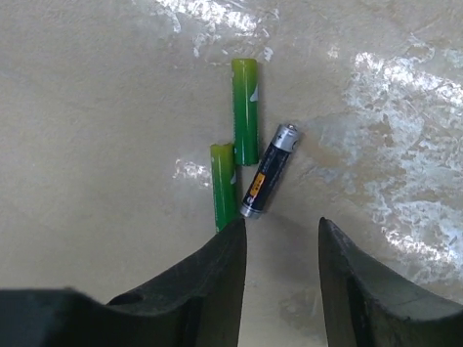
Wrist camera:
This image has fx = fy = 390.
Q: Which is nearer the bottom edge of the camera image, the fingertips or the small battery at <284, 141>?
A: The fingertips
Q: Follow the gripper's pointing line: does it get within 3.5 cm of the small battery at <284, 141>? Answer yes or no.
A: Yes
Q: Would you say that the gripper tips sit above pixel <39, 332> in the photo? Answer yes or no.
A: Yes
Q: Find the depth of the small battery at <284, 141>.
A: ~15.8 cm
